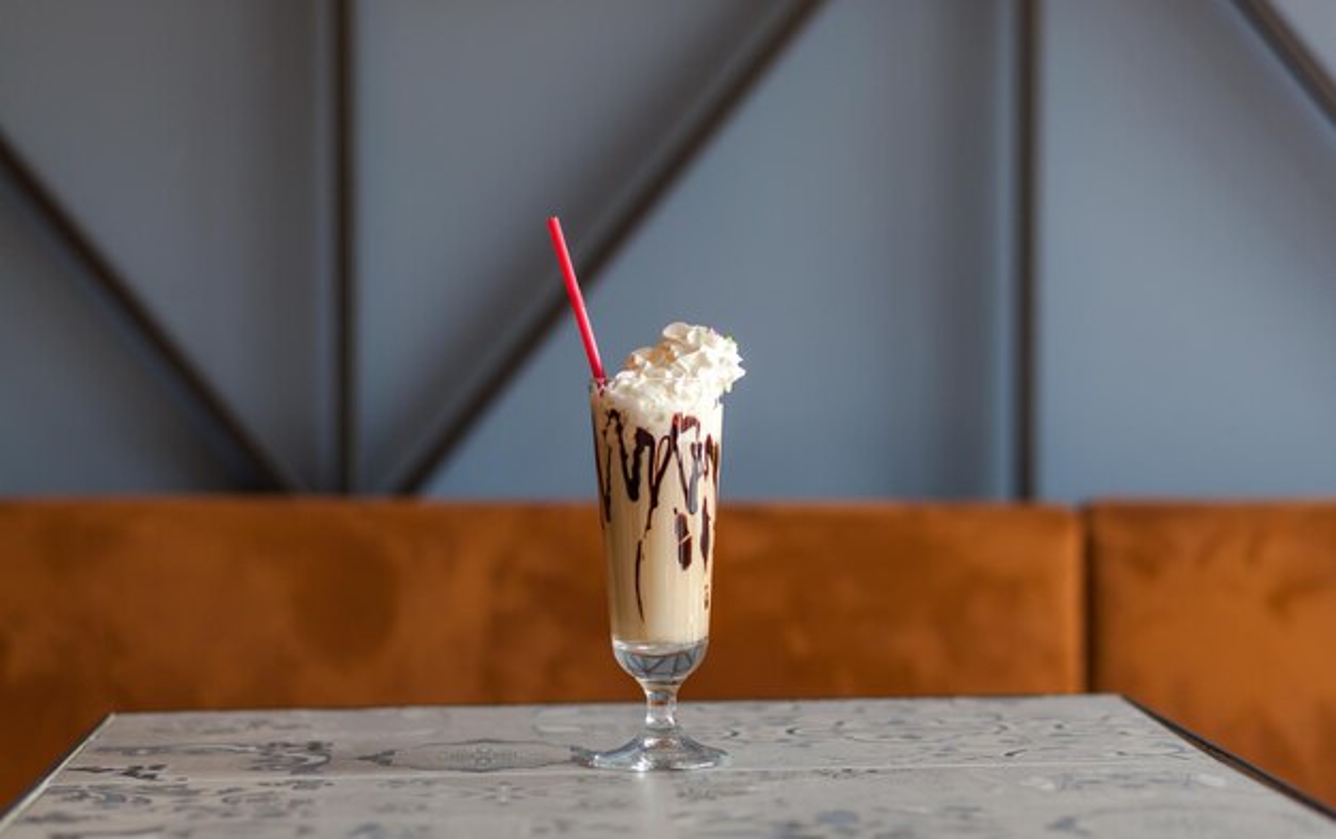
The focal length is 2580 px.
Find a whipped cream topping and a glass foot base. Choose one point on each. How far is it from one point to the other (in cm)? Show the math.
Whipped cream topping: pixel (677, 372), depth ≈ 128.7 cm
Glass foot base: pixel (658, 754), depth ≈ 128.4 cm
Gap across the image ≈ 19.0 cm
Depth gap = 128.7 - 128.4 = 0.3 cm
Straight-line distance = sqrt(gap across the image^2 + depth gap^2) = sqrt(19.0^2 + 0.3^2) = 19.0 cm
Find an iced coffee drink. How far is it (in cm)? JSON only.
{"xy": [660, 494], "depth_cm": 127.6}
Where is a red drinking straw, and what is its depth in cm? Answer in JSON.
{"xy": [575, 297], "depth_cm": 133.2}
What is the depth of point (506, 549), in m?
1.768
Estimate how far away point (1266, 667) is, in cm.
175.6
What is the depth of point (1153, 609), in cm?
177.0
